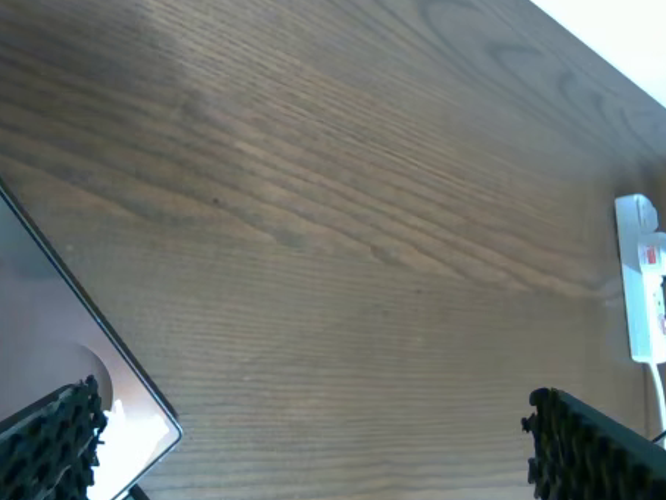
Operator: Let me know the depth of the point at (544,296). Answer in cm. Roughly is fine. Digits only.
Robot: 48
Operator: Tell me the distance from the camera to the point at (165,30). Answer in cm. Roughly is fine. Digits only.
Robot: 28
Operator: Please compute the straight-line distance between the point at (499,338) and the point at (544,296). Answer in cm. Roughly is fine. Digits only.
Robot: 9
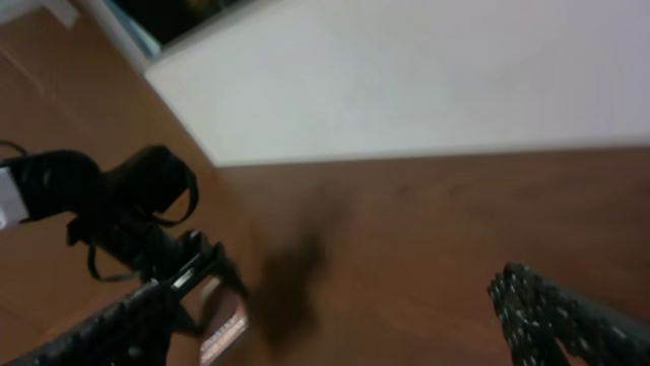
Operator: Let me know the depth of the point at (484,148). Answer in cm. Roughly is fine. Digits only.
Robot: 59
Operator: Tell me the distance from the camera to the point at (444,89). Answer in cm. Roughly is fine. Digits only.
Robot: 55
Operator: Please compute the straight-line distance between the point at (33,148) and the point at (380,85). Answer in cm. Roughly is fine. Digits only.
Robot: 78
